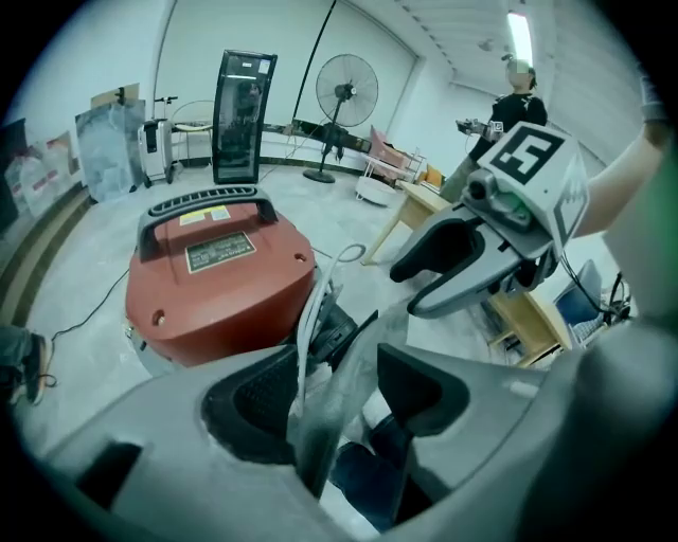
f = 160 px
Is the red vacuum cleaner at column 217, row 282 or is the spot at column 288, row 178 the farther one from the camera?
The spot at column 288, row 178
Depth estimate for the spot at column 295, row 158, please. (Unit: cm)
About 197.6 centimeters
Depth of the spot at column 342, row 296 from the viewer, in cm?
About 71.3 centimeters
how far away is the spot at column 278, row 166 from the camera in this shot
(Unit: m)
About 1.871 meters
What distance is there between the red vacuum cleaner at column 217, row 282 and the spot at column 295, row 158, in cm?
About 249.7 centimeters
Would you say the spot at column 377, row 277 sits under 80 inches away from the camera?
Yes
